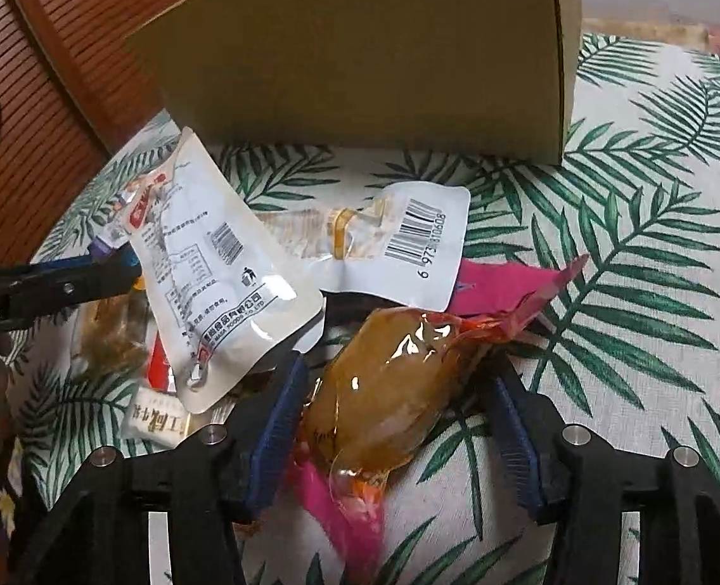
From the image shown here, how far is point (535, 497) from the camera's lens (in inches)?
2.53

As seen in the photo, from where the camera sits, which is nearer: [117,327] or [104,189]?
[117,327]

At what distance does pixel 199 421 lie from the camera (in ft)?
0.455

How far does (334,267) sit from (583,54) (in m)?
0.257

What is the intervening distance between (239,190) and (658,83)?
0.975 feet

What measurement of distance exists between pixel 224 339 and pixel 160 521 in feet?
0.294

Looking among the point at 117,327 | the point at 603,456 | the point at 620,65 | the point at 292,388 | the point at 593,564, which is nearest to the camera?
the point at 593,564

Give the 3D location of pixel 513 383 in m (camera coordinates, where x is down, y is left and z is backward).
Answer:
(0.025, -0.041, -0.098)

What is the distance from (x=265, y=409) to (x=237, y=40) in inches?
7.90

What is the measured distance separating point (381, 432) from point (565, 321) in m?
0.076

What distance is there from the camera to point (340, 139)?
226 millimetres

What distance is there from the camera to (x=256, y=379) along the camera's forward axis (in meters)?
0.142

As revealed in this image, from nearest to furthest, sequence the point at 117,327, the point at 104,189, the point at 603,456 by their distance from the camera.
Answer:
the point at 603,456
the point at 117,327
the point at 104,189

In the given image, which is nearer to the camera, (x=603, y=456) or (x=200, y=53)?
(x=603, y=456)

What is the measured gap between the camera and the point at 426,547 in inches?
3.95

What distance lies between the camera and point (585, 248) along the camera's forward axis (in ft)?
0.450

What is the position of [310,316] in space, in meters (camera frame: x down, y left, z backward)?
(0.008, 0.017, -0.130)

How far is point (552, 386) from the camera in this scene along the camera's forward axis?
0.115 meters

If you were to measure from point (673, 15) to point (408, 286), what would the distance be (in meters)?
2.042

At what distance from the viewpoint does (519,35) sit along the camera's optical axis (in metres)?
0.117

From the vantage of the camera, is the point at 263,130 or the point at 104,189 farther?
the point at 104,189

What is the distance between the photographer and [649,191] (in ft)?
0.457

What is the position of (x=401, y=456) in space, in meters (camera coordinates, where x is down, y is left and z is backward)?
(0.047, -0.011, -0.104)
